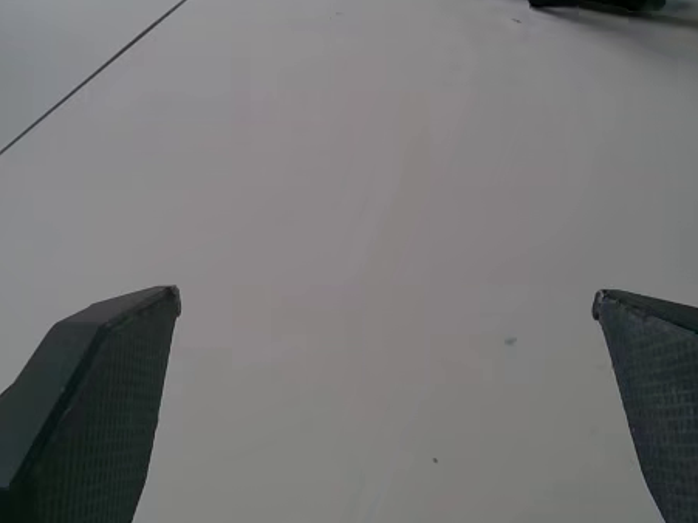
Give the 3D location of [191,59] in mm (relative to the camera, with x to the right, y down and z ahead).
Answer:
(-68, -87, 261)

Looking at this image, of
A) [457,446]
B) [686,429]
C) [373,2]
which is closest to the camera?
[686,429]

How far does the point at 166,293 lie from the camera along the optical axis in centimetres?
9.7

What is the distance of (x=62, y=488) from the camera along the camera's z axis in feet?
0.20

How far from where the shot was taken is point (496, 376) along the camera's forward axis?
0.599 ft

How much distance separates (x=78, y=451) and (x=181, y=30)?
24.6cm

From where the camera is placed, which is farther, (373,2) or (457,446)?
(373,2)

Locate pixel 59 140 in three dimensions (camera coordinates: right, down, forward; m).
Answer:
(-0.110, -0.046, 0.229)

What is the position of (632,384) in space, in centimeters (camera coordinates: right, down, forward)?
(4.2, 1.8, 9.2)

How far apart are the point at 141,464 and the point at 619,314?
0.07 m

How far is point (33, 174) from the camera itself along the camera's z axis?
218 mm

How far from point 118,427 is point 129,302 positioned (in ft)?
0.07

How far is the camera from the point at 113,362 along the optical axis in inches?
2.88

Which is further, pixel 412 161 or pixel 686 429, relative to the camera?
pixel 412 161

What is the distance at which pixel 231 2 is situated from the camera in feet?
0.94

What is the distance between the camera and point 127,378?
3.06 inches

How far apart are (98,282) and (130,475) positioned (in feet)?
0.42

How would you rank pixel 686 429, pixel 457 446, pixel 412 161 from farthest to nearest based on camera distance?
pixel 412 161, pixel 457 446, pixel 686 429

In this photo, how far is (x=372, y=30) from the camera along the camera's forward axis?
0.28m

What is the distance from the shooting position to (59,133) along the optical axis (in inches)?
9.08

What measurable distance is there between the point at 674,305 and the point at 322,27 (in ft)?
0.75
